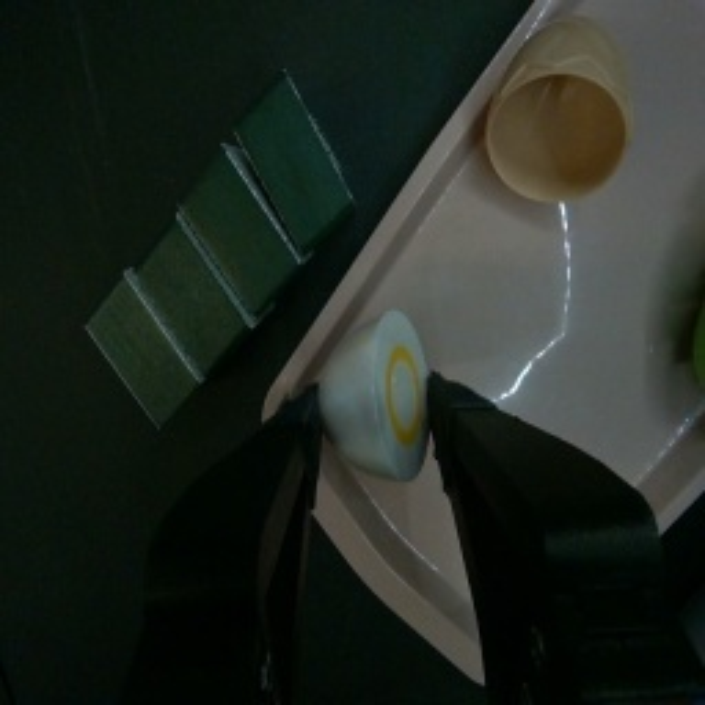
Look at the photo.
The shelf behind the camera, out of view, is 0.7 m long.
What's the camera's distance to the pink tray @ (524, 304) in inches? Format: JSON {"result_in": 7.1}
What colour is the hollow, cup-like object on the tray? Tan or light yellowish-brown
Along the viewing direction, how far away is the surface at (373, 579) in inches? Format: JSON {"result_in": 7.8}
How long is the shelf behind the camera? The shelf behind the camera is 0.7 m long.
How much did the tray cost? The photo can't tell us what the tray cost.
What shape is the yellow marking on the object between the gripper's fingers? An oval ring
